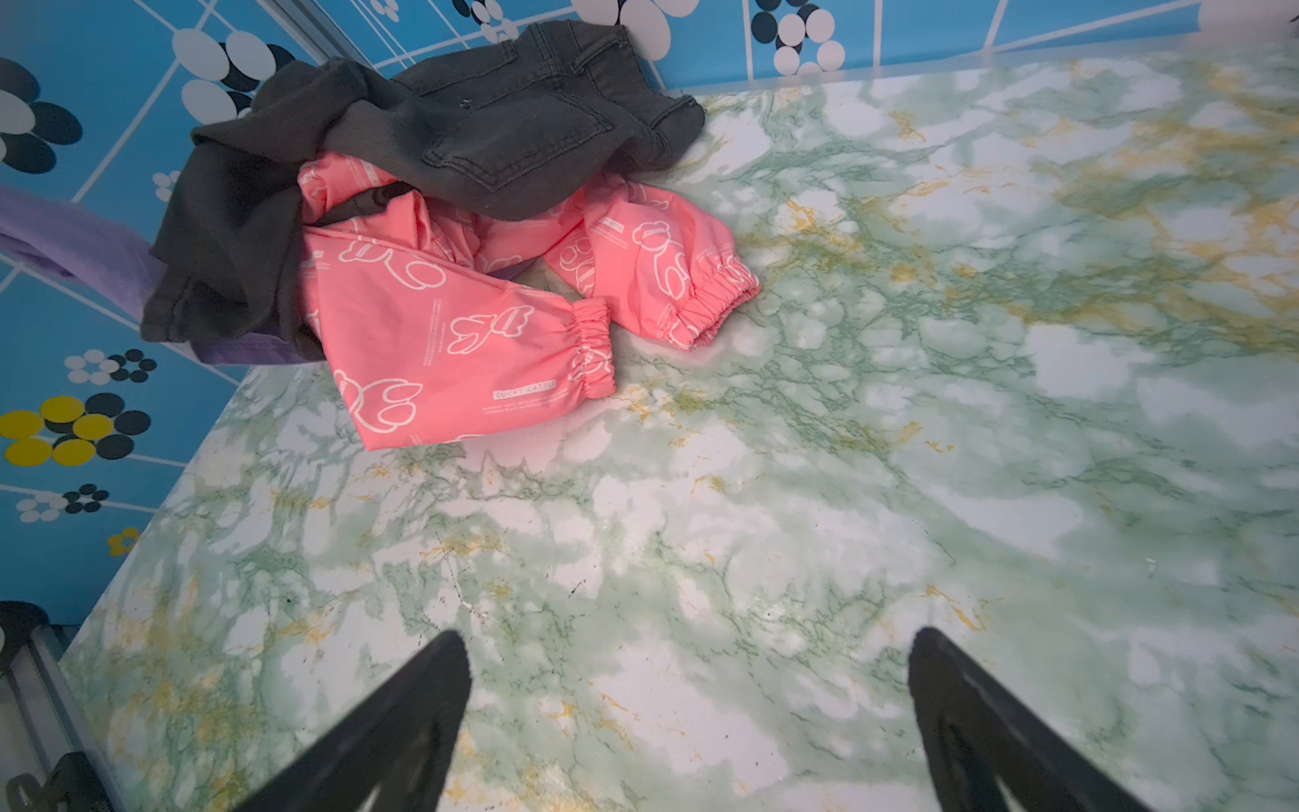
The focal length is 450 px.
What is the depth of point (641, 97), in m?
0.429
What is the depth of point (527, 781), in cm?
25.2
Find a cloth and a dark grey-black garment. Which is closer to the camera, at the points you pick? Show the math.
Cloth: at (462, 353), depth ≈ 31.2 cm
Dark grey-black garment: at (498, 125), depth ≈ 35.4 cm
Comparison: 31.2 < 35.4
Closer to the camera: cloth
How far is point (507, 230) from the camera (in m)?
0.370
